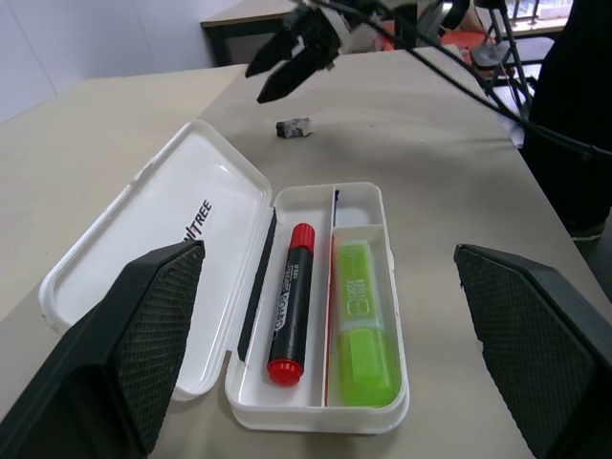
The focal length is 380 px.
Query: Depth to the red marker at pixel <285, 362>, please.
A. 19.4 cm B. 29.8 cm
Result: A.
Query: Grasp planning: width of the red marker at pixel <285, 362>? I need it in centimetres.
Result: 1.8 cm
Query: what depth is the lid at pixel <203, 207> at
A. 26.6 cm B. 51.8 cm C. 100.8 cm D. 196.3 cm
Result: A.
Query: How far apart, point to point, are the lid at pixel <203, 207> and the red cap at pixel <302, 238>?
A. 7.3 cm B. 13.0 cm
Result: A.
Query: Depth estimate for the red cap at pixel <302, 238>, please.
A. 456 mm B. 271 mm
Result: B.
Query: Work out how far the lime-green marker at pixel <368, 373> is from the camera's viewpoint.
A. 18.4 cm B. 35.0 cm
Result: A.
